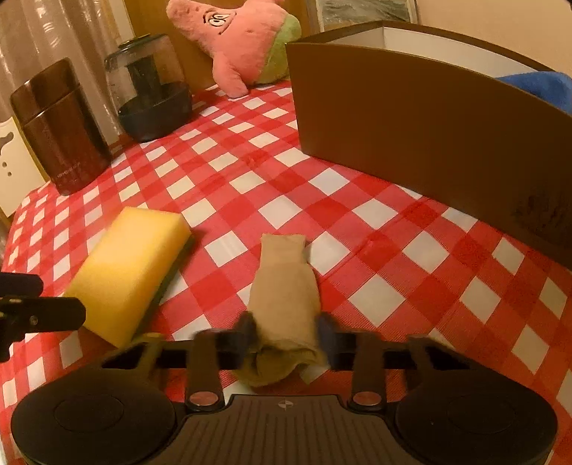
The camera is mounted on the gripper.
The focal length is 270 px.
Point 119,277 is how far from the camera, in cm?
16.6
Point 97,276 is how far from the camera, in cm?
16.8
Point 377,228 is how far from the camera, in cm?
20.2
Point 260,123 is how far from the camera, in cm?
34.0
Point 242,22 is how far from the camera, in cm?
34.3
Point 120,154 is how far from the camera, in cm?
37.0
